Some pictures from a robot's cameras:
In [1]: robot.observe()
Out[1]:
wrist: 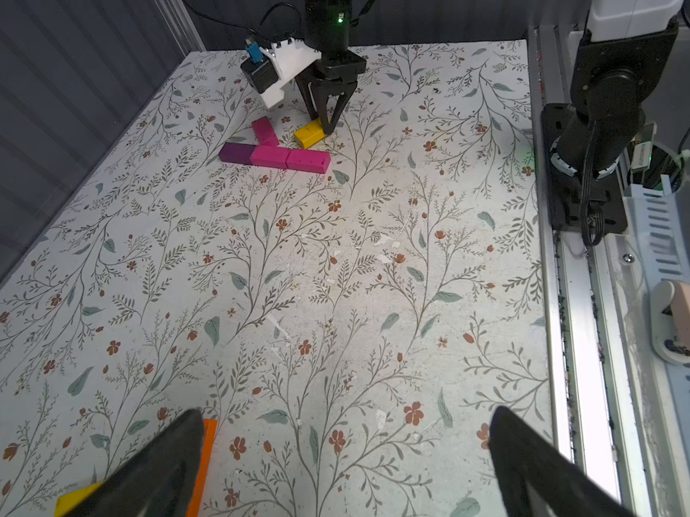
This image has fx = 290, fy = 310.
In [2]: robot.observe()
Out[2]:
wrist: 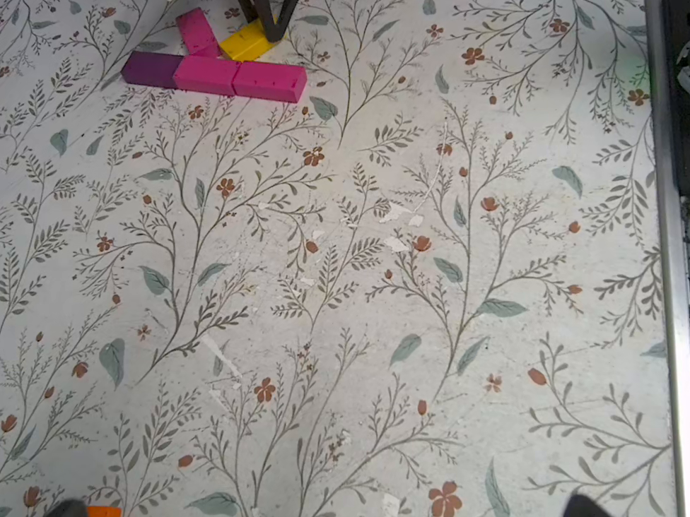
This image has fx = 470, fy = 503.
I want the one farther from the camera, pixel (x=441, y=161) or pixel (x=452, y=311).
Pixel (x=441, y=161).
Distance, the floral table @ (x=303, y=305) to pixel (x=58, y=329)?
7.3 inches.
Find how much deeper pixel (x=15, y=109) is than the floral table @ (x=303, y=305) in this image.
5.0 inches.
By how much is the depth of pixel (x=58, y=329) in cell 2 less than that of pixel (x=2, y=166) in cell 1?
3.2 inches.
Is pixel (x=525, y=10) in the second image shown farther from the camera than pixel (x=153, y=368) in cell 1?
Yes.
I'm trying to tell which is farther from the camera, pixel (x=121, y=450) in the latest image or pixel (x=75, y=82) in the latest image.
Pixel (x=75, y=82) in the latest image.
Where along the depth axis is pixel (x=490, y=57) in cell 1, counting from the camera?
19.3 inches.
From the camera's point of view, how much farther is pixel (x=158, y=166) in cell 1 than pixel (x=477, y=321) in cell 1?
7.5 inches.
